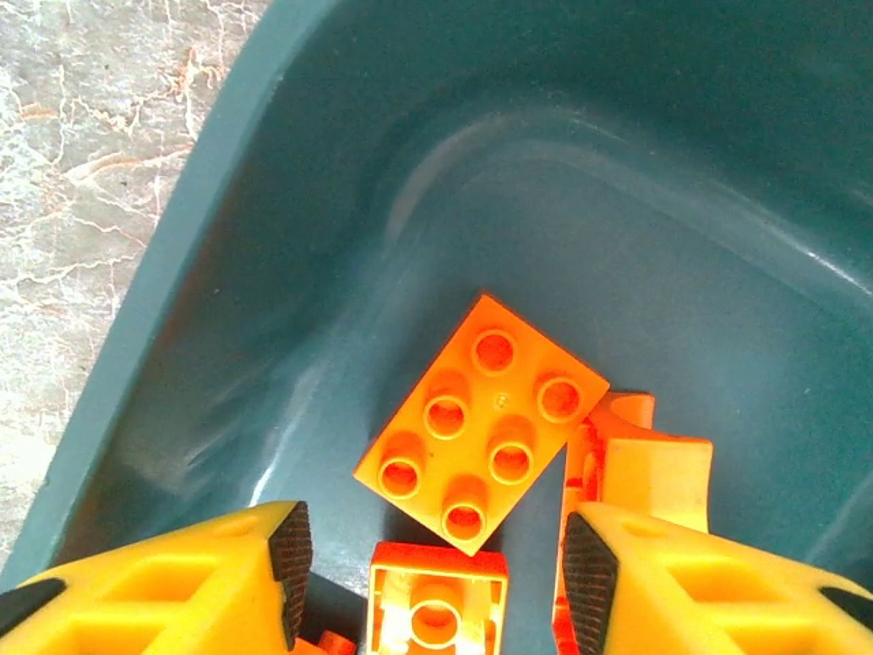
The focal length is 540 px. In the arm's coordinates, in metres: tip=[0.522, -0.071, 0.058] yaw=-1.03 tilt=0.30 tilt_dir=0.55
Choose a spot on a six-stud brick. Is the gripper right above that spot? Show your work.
Six-stud brick: at (480, 416)
Where the gripper would land: (437, 478)
Offset right in the image ≈ 0.009 m
Offset up in the image ≈ 0.013 m
Image right, in the arm's axes = (cos(yaw), sin(yaw)) = (cos(-1.03), sin(-1.03)) = (0.515, -0.857)
Image up, in the arm's axes = (-sin(yaw), cos(yaw)) = (0.857, 0.515)
Move = offset right * image right + offset up * image up = 0.009 * (0.515, -0.857) + 0.013 * (0.857, 0.515) = (0.016, -0.001) m
New position = tip + move = (0.522, -0.071) + (0.016, -0.001) = (0.538, -0.072) m
Distance to move = sqrt(0.016^2 + (-0.001)^2) = 0.016 m
Lined up (within 0.02 m)? 0.016 < 0.02, so yes
